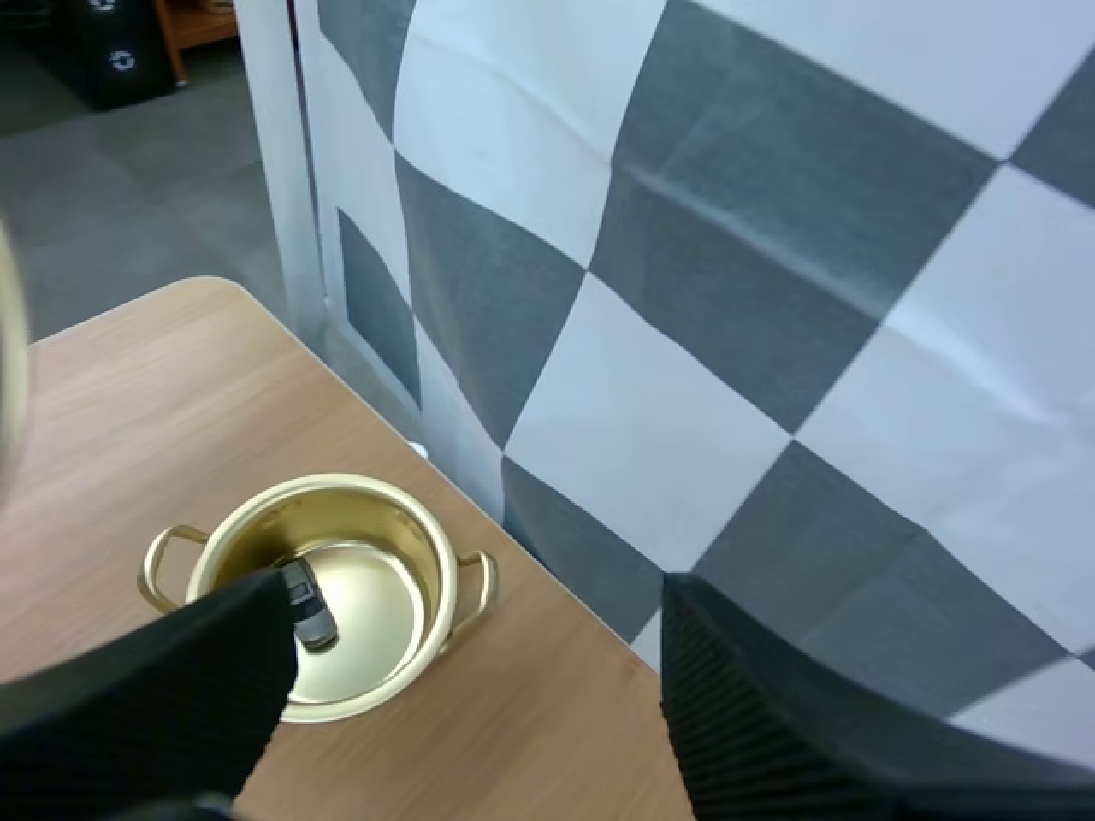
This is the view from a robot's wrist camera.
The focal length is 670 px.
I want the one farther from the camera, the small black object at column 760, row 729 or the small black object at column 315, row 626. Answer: The small black object at column 315, row 626
